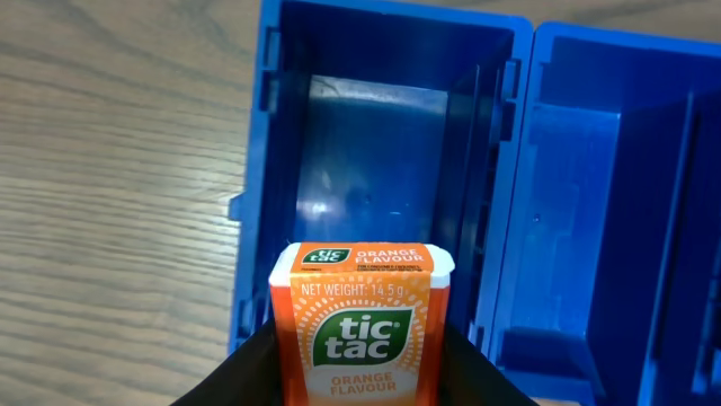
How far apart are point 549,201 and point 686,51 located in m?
0.09

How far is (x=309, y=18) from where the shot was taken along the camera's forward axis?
136 millimetres

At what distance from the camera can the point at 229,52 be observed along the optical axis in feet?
0.66

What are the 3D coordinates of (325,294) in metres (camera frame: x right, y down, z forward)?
(-0.006, 0.019, 0.077)

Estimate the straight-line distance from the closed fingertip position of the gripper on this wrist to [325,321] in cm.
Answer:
2.2

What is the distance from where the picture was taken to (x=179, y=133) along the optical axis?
8.00 inches

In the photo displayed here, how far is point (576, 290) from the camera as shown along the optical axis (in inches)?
8.28

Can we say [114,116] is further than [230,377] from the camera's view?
Yes

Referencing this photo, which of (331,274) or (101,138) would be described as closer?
(331,274)

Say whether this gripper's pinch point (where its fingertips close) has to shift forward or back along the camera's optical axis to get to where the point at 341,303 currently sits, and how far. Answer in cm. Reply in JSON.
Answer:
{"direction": "back", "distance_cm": 1.9}

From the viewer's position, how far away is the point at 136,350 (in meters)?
0.21

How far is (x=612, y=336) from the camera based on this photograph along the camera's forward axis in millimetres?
191

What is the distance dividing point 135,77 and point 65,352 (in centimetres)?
16.1

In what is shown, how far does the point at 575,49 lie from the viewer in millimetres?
140

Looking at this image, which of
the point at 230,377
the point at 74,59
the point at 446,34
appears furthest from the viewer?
the point at 74,59

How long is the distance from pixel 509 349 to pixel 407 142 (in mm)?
128

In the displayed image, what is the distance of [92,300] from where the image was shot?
206mm

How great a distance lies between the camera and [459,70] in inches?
6.72

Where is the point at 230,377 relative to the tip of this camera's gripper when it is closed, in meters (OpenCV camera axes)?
(-0.023, -0.003, -0.028)

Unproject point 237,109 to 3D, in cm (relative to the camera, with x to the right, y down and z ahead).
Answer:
(-6.4, -5.2, 20.4)

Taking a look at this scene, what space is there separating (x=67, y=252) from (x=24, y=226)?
0.03 m

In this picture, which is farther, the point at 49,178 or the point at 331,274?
the point at 49,178

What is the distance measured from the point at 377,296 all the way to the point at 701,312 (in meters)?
0.16

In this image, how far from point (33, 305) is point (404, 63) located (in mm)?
242

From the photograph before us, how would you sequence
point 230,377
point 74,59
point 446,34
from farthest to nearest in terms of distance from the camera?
1. point 74,59
2. point 446,34
3. point 230,377

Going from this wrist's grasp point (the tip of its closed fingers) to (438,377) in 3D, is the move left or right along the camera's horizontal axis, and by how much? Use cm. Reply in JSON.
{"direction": "right", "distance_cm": 1.9}

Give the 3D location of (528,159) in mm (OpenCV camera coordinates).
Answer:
(61, -15, 126)
